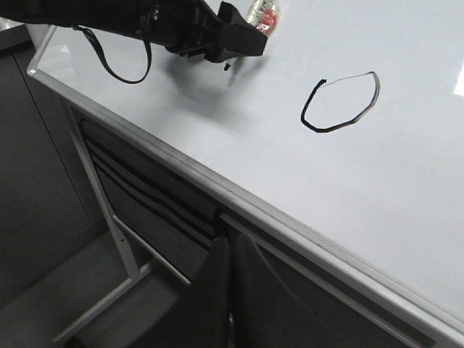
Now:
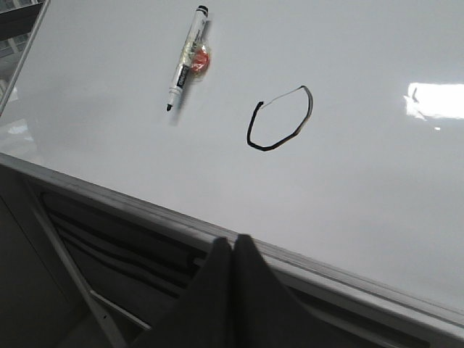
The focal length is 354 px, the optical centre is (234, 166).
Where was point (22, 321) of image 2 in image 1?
[45, 229]
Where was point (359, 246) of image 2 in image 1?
[395, 246]
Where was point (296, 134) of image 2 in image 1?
[354, 122]
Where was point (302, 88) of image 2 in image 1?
[371, 74]
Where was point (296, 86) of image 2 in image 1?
[365, 71]
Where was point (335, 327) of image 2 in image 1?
[346, 305]
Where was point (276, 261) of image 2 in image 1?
[309, 242]
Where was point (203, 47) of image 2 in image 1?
[273, 7]
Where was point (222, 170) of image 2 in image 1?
[270, 141]
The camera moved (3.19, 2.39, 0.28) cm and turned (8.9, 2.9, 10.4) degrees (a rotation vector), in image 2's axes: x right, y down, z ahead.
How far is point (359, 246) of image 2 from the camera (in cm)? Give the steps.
Match in image 1: (395, 246)
Lens distortion: small
Without the rotation = (395, 246) rotated by (-8.9, -2.9, -10.4) degrees = (397, 273)
Disparity in x = 397 − 359 = 38 px
Pixels from centre = 397 − 234 = 163 px
Depth = (focal length × move right − pixels from centre × move ahead) / disparity = (354 × 3.19 − 163 × 0.28) / 38 = (1129.26 − 45.64) / 38 = 1083.62 / 38 = 28.5 cm
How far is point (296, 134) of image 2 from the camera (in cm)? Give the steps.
Match in image 1: (354, 122)
Lens distortion: small
Without the rotation = (354, 122) rotated by (-8.9, -2.9, -10.4) degrees = (328, 158)
Disparity in x = 328 − 296 = 32 px
Pixels from centre = 328 − 234 = 94 px
Depth = (focal length × move right − pixels from centre × move ahead) / disparity = (354 × 3.19 − 94 × 0.28) / 32 = (1129.26 − 26.32) / 32 = 1102.94 / 32 = 34.5 cm
